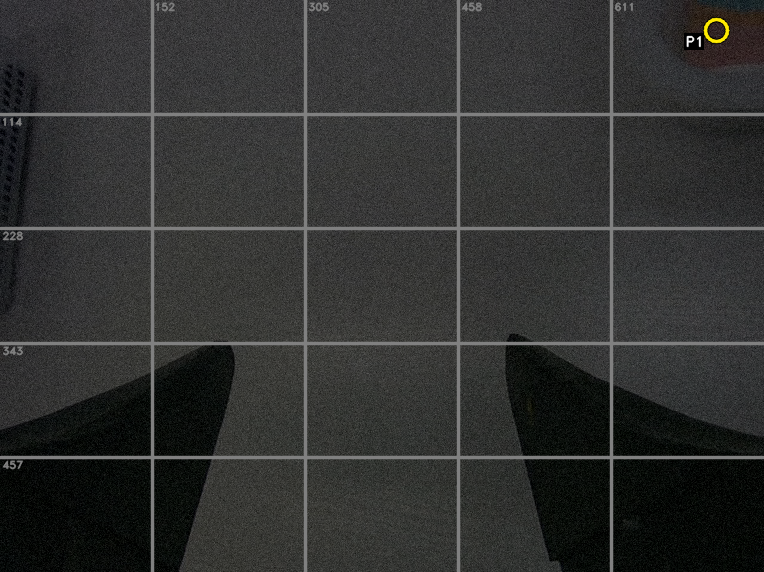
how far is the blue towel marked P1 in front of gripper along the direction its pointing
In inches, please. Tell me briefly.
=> About 6.2 in, forward only.
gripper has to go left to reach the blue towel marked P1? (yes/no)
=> No.
